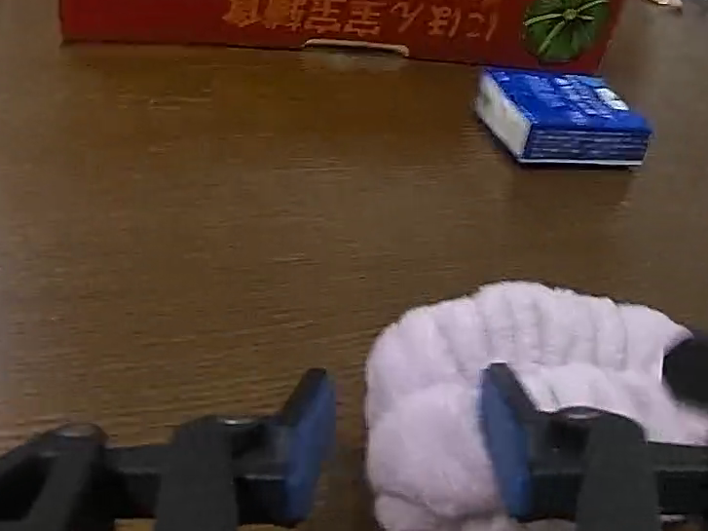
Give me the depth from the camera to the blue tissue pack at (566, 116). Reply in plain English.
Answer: I'd say 0.331 m.
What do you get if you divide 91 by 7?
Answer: 13
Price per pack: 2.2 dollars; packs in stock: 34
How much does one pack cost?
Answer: One pack costs 2.2 dollars.
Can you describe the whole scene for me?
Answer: A dark gripper with blue pads on its fingers reaches over a brown wood-grain surface. A soft, pale pinkish-lilac fabric item lies by the fingers, with a small blue and white pack farther back. Along the top edge is part of a red box with upside-down orange lettering and a green round design.
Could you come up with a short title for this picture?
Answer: Gripper Above a Fluffy Bundle
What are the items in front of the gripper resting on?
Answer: They are resting on a brown surface with a wood-like grain.
